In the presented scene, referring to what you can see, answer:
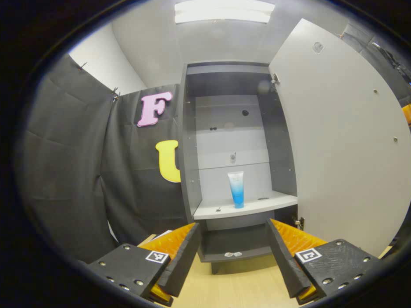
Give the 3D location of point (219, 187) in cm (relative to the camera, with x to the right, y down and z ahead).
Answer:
(6.8, 19.6, 69.2)

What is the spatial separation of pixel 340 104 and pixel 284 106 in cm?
26.9

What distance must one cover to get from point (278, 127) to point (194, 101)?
1.641ft

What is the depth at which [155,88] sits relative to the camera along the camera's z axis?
1.127 meters

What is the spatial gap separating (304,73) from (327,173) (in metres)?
0.314

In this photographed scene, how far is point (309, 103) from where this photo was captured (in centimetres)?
27.2

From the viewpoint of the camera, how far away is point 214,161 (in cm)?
72.1

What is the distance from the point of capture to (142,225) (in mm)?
842

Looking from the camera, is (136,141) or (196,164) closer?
(196,164)

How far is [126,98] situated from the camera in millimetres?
1089

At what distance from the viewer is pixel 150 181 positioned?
2.948ft

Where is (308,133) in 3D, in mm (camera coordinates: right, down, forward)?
(277, -65, 302)

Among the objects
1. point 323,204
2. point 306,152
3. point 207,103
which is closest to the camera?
point 323,204

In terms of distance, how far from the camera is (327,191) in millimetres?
227

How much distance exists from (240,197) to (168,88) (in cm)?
118.3

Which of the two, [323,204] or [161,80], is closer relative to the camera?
[323,204]

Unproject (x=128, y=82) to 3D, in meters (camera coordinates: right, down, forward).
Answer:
(-1.283, -1.251, 1.701)

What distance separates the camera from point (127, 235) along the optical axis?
2.621 feet

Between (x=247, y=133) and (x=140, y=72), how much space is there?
241.1cm

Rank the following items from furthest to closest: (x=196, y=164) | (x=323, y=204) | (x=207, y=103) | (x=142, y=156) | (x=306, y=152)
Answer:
(x=142, y=156)
(x=207, y=103)
(x=196, y=164)
(x=306, y=152)
(x=323, y=204)

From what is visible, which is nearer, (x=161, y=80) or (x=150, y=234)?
(x=150, y=234)

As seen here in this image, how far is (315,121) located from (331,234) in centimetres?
33.7

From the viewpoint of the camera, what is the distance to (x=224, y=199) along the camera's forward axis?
2.076 feet
